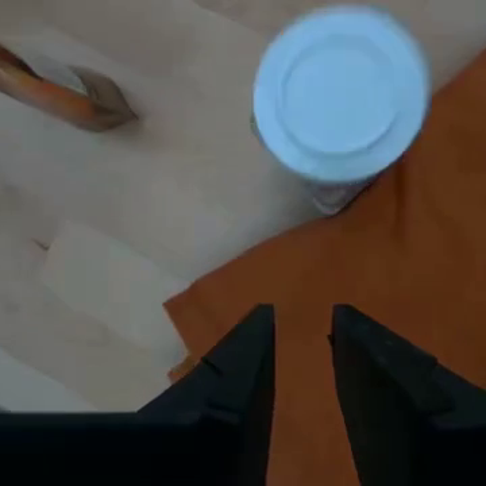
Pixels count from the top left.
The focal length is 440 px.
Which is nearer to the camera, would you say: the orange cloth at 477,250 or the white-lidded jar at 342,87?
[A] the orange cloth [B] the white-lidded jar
[B]
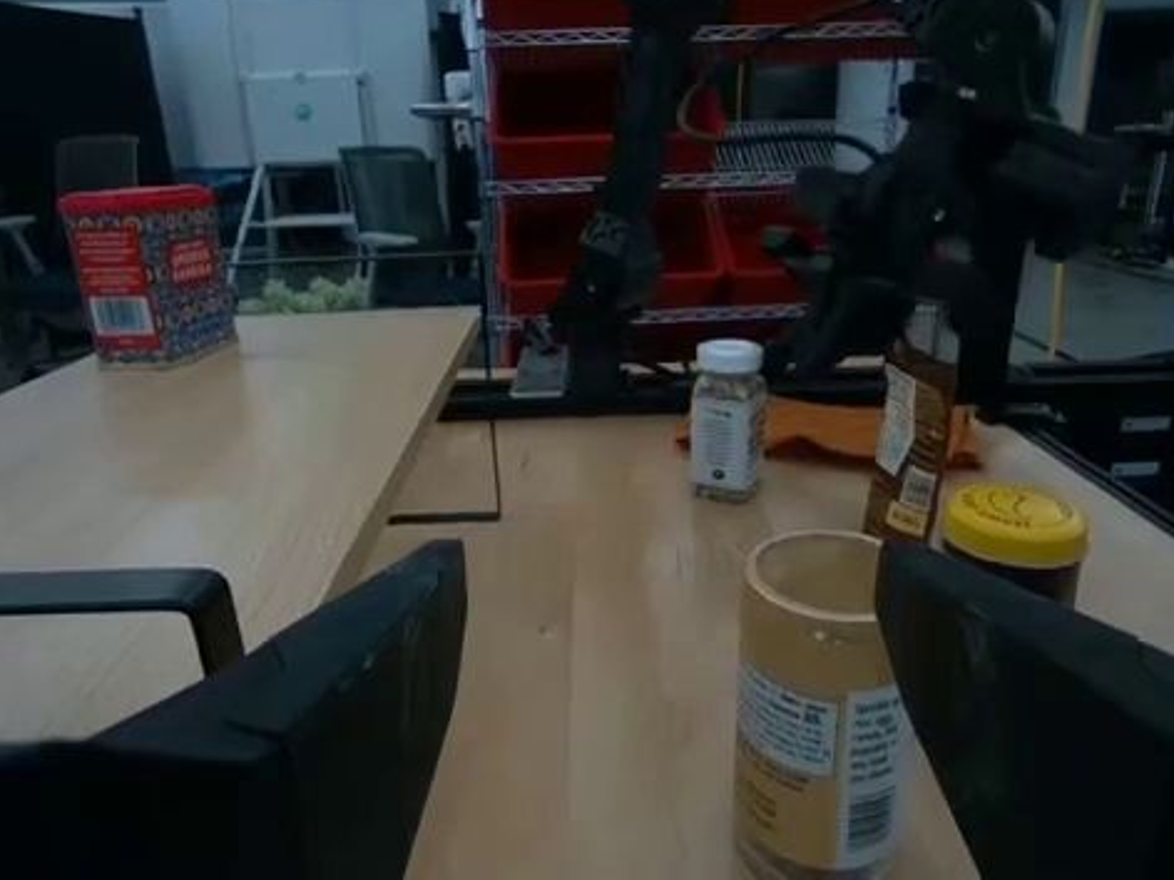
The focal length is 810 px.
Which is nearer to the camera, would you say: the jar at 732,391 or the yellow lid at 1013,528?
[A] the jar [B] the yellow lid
[B]
